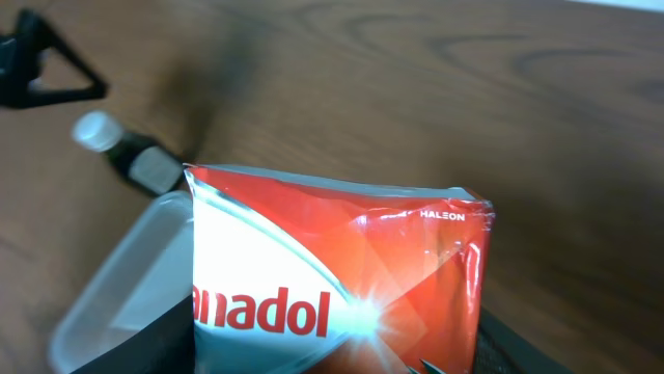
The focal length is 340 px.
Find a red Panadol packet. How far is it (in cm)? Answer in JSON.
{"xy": [339, 263], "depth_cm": 6.8}
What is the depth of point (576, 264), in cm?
26.1
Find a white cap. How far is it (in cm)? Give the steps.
Pixel: (98, 131)
Edge pixels: (83, 146), (111, 117)
Span in the image = sqrt((111 - 83)^2 + (146 - 117)^2) = 40 px
Actual span ≈ 3.4 cm
Depth = focal length * actual span / span in the image = 340 * 3.4 / 40 = 28.9 cm
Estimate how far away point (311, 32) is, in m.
0.445
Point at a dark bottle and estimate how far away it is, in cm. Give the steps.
Pixel: (148, 166)
Edge pixels: (116, 168), (142, 135)
Span in the image = sqrt((142 - 116)^2 + (168 - 135)^2) = 42 px
Actual span ≈ 4.0 cm
Depth = focal length * actual span / span in the image = 340 * 4.0 / 42 = 32.4 cm
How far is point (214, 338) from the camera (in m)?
0.069
